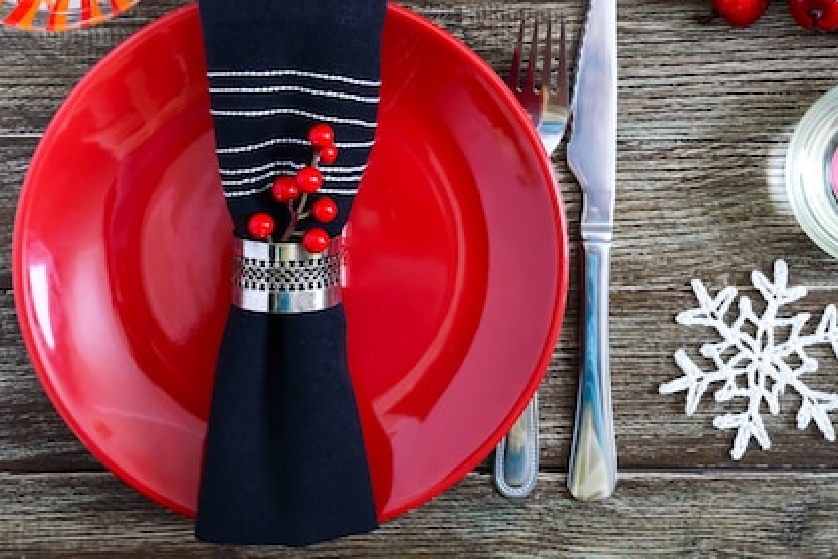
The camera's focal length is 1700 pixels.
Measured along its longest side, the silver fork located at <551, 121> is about 19.8 cm.
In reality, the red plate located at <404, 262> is 21.9 cm wide.
